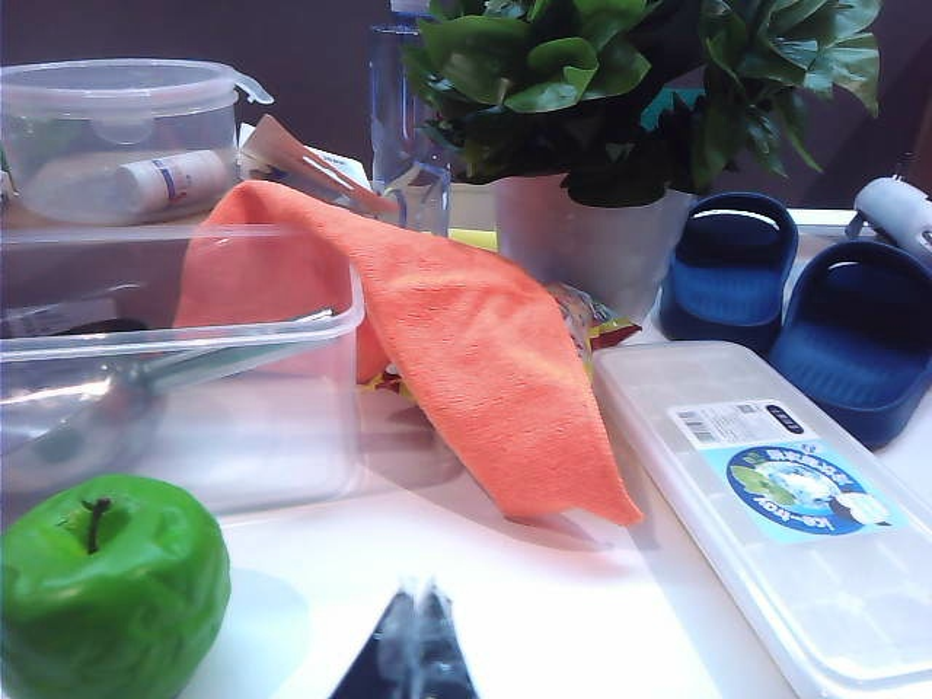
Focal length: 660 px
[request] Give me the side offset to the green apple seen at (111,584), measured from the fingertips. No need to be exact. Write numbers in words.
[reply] eleven centimetres to the left
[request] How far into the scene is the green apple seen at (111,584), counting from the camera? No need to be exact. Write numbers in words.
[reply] twenty-one centimetres
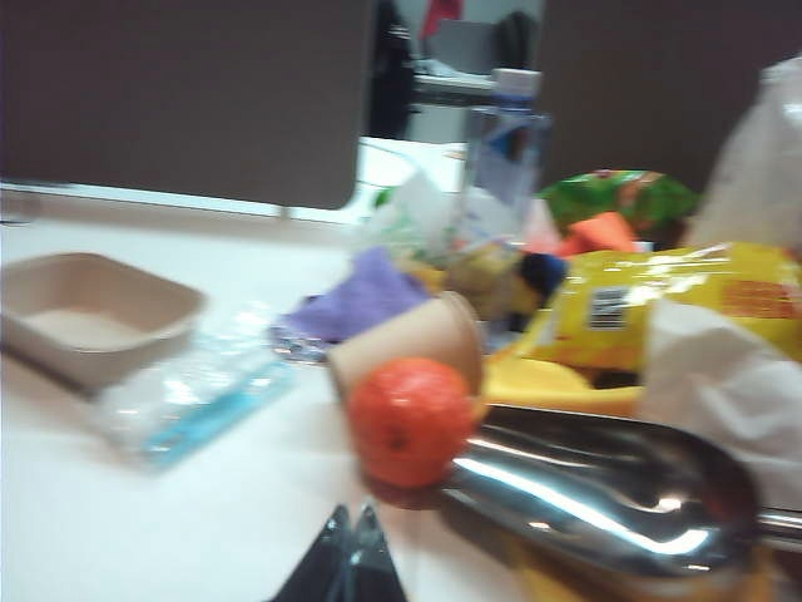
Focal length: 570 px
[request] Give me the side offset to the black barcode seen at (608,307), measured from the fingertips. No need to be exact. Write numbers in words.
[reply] fifteen centimetres to the right
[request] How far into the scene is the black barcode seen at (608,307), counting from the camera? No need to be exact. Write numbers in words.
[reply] forty-one centimetres
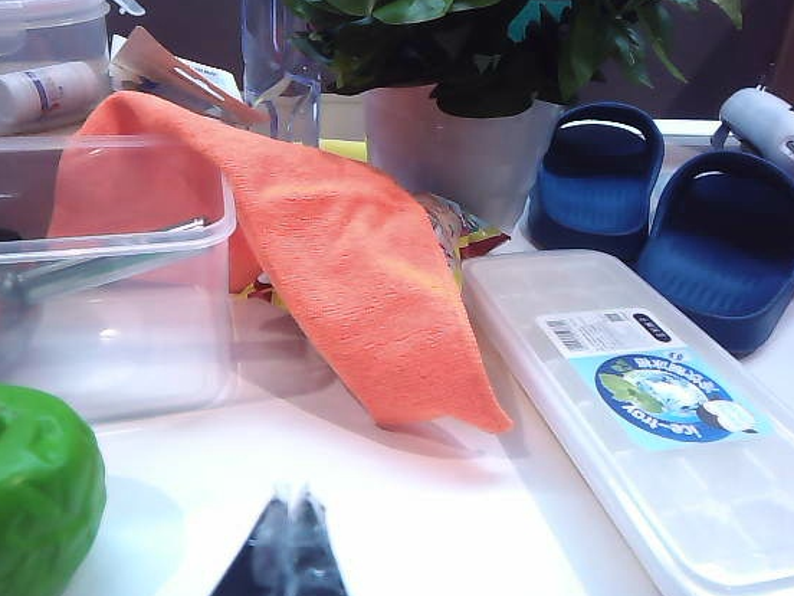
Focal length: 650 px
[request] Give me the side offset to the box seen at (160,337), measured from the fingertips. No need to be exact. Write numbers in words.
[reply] nine centimetres to the left
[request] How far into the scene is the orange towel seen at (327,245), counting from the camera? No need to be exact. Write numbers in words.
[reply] thirty-four centimetres
